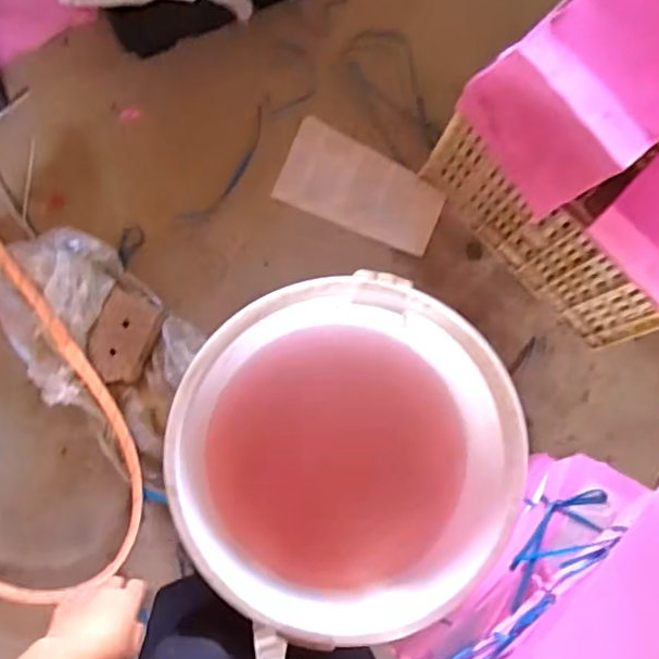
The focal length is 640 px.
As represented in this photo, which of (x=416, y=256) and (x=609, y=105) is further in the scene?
(x=416, y=256)

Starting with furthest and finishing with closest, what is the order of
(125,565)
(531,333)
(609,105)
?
(531,333) → (125,565) → (609,105)

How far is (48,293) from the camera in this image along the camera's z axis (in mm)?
1221

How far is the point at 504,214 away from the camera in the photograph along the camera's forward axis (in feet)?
4.194

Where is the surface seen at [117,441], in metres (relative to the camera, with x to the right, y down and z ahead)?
(-0.428, 0.230, 1.246)

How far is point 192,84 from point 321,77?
27.2 cm

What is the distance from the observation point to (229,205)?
1.397 m

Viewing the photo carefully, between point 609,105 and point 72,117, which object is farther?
point 72,117

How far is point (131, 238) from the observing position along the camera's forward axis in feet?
4.369

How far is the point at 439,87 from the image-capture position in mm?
1655

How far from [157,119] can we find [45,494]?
2.658ft

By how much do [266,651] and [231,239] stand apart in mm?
821

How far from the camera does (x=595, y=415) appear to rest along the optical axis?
4.377 feet

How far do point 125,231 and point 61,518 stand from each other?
60.5cm

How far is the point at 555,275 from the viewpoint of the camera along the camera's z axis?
4.215 ft

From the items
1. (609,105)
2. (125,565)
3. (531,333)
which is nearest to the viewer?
(609,105)

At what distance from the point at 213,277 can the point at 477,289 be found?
1.787 feet

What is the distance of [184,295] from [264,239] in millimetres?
206

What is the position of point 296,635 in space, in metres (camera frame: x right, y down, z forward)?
(-0.043, 0.392, 0.773)

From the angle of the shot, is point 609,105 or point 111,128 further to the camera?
point 111,128

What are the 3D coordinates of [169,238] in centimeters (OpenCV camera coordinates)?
(-34.2, -18.3, 137.0)

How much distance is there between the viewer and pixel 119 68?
54.79 inches

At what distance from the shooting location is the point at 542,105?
97.4 cm
